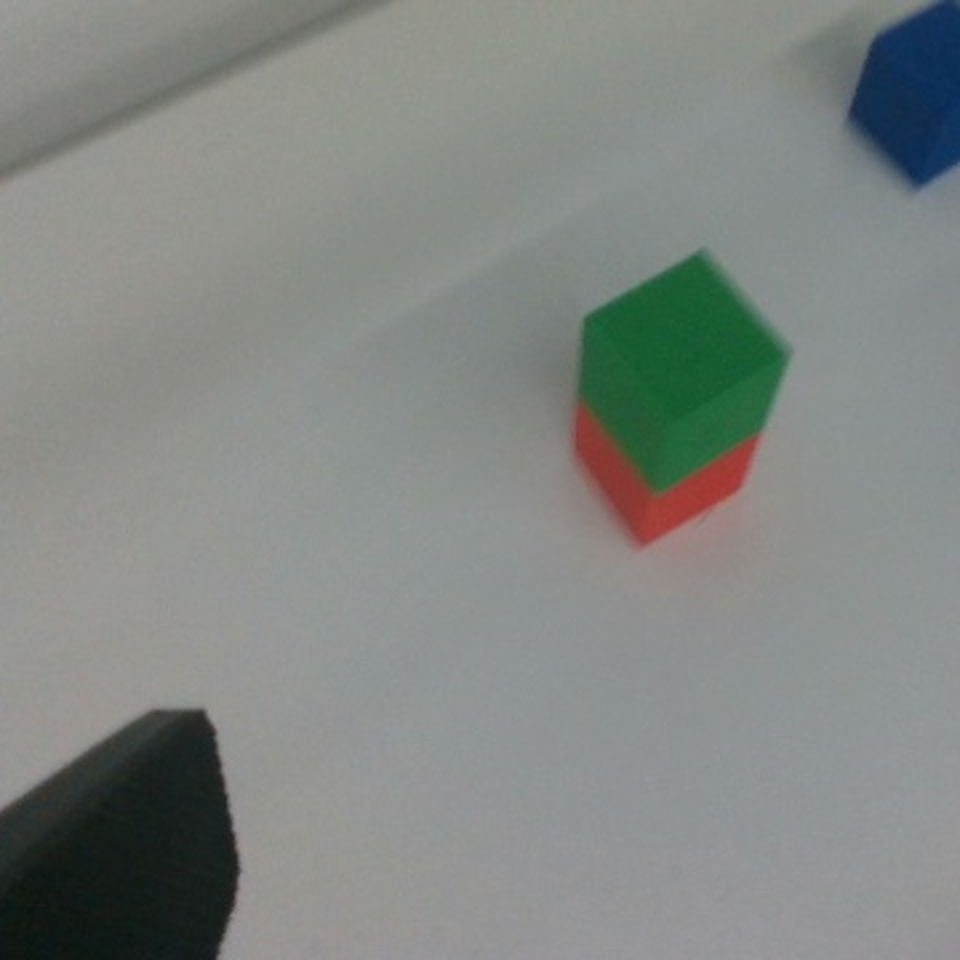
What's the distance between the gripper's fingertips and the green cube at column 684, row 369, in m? roughly 0.279 m
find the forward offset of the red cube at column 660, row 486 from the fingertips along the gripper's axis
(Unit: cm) roughly 29.0 cm
